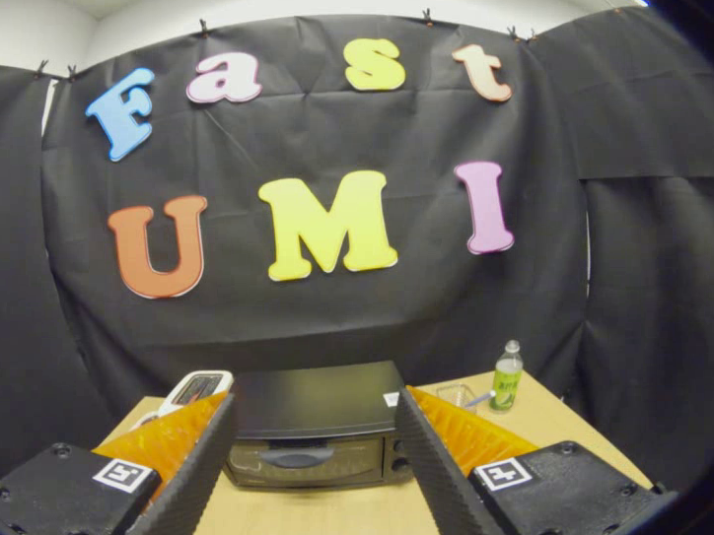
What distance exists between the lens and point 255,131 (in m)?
0.799

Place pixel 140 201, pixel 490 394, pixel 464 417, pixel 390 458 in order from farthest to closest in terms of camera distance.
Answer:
1. pixel 140 201
2. pixel 490 394
3. pixel 390 458
4. pixel 464 417

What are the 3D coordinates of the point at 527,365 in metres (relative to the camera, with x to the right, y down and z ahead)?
(0.620, 0.390, 0.965)

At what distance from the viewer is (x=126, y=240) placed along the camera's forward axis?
0.733 metres

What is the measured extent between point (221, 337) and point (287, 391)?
36.4 centimetres

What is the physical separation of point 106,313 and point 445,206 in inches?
41.91

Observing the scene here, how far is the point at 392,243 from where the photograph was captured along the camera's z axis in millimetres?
875

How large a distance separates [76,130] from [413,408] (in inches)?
50.13

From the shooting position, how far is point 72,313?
0.681m

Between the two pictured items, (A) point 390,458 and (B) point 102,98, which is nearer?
(A) point 390,458

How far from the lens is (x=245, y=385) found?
20.51 inches

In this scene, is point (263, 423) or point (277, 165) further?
point (277, 165)

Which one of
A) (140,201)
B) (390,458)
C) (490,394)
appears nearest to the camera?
(390,458)

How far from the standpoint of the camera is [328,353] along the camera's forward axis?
2.719ft

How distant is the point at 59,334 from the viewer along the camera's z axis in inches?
24.30

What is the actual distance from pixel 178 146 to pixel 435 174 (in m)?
0.765

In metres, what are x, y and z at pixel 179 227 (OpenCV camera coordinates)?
(-0.481, -0.131, 0.768)

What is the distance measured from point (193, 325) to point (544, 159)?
51.18 inches

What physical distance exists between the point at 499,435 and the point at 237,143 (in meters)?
0.931

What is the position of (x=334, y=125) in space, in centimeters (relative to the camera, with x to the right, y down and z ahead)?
(-5.3, -47.5, 84.0)

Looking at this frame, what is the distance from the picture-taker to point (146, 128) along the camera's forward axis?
72.9cm

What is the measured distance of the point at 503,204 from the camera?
2.998ft

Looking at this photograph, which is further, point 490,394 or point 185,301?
point 185,301
